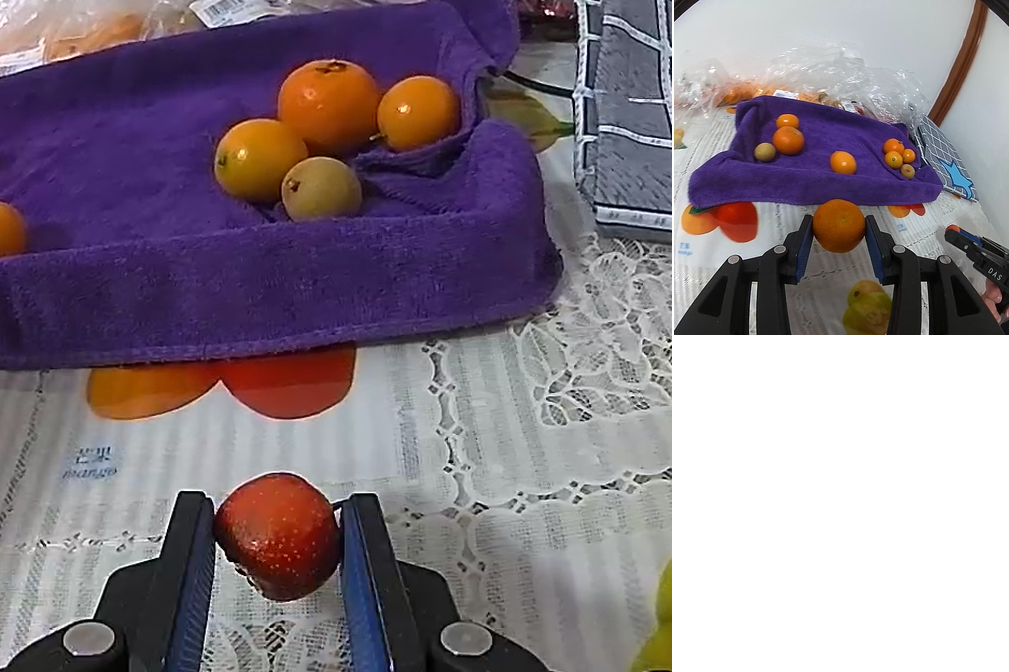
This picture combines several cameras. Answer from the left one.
Q: Which is farther from the spot the photo was taken from, the fruit-printed tablecloth at x=587, y=473 or the small red fruit at x=278, y=534?
A: The fruit-printed tablecloth.
Q: Would a 40 mm slot accommodate the small red fruit at x=278, y=534 widthwise? Yes or no?
A: Yes.
